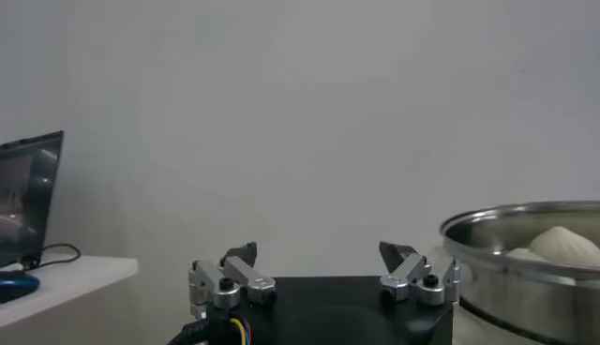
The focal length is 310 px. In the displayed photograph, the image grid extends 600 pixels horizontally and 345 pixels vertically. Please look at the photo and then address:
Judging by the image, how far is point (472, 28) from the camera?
615 millimetres

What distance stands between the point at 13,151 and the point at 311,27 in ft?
2.418

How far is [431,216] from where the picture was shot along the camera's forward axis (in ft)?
2.175

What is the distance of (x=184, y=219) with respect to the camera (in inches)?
30.33

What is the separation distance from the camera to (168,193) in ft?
2.533

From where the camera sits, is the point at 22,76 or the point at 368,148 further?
the point at 22,76

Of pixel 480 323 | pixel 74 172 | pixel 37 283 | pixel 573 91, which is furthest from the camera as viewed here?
pixel 74 172

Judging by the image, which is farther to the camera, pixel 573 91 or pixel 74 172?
pixel 74 172

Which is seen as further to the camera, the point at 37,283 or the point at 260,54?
the point at 260,54

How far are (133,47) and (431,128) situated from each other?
73.2cm

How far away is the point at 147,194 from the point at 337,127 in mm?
507

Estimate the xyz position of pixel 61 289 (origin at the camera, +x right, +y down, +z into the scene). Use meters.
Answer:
(-0.319, 0.150, 0.403)

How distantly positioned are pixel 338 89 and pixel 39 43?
0.802m

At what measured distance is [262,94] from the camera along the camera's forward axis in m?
0.706

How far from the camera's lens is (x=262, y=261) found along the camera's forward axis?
74.0 cm

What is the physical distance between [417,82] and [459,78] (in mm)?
83

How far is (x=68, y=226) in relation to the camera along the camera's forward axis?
83.5cm

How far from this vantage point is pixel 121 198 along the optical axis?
799mm

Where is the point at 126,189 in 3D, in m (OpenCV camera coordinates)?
(-0.459, 0.037, 0.794)

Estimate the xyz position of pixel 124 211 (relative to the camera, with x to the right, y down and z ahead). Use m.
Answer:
(-0.467, 0.094, 0.800)

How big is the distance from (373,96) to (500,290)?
0.466 meters

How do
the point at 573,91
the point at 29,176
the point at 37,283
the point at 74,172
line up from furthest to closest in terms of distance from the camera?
the point at 74,172, the point at 29,176, the point at 573,91, the point at 37,283

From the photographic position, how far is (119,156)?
790mm
